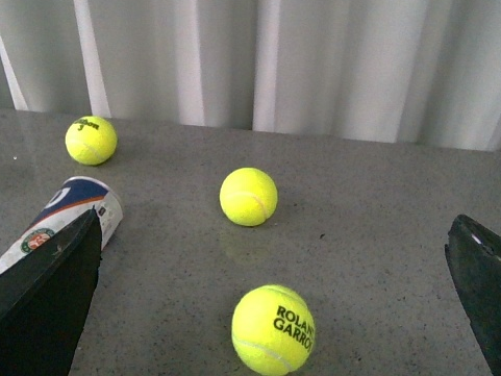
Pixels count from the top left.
Is the can or the tennis ball at 273,333 nearer my end effector? -> The tennis ball.
